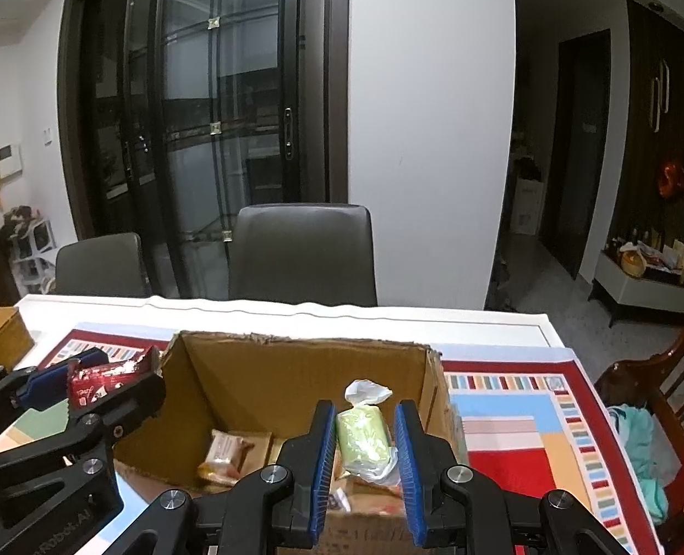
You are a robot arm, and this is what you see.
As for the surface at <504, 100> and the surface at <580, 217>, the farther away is the surface at <580, 217>.
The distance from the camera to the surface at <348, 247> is 0.83 meters.
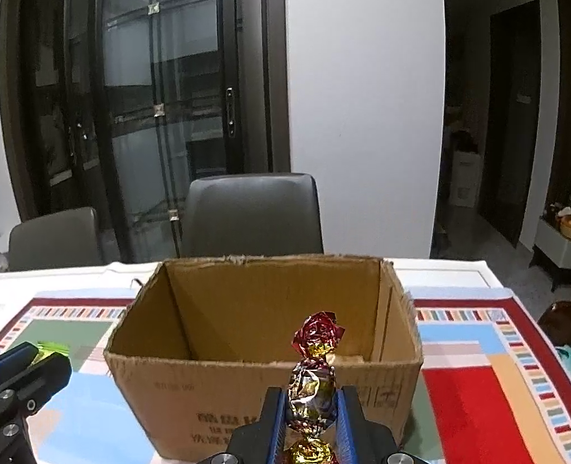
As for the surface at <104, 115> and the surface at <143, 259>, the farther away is the surface at <143, 259>.
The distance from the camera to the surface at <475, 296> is 0.51 meters.
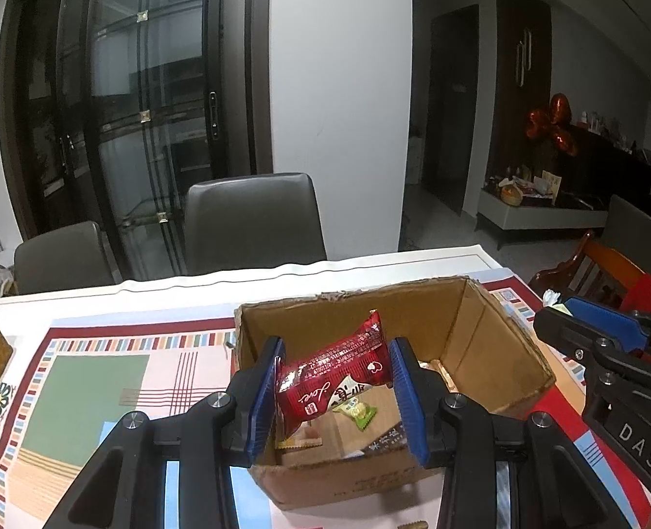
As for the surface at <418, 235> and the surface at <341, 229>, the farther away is the surface at <418, 235>.
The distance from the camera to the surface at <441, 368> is 0.33 meters.
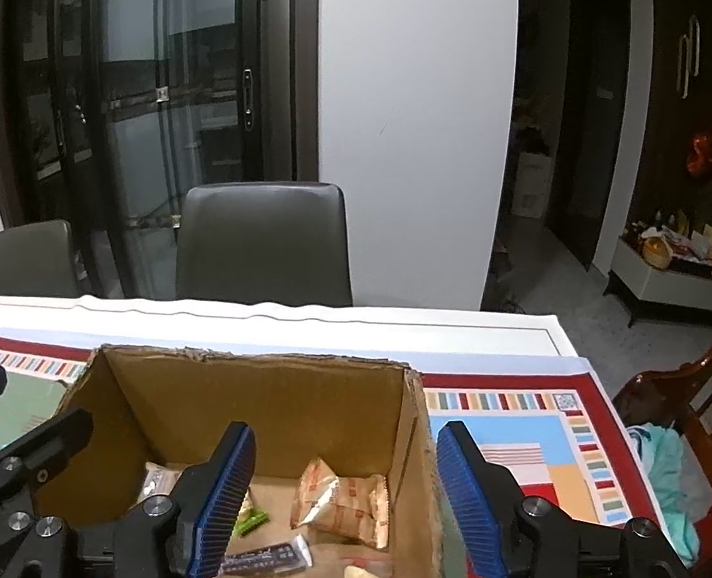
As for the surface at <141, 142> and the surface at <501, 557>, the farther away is the surface at <141, 142>.
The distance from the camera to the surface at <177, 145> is 1.28 meters.
